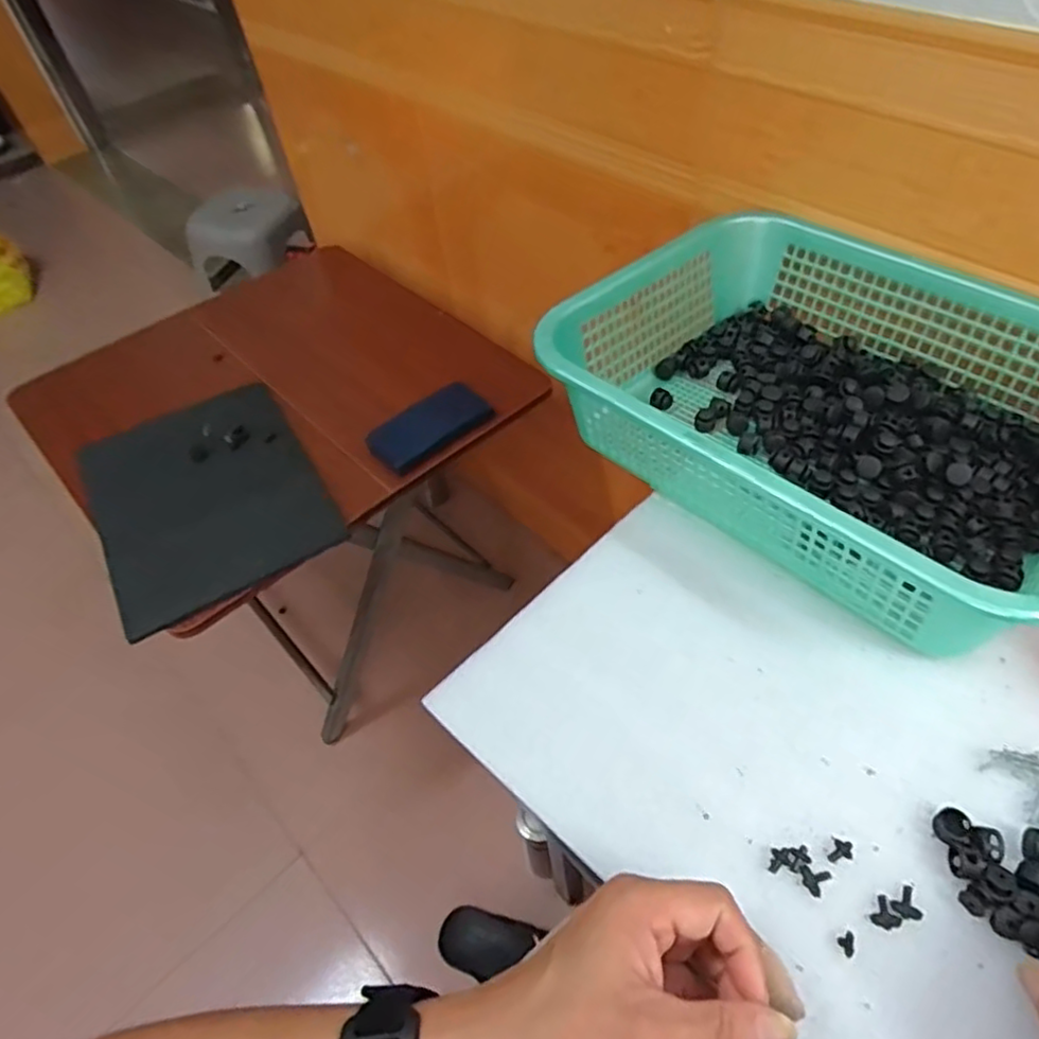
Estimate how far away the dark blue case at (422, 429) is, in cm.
91.3
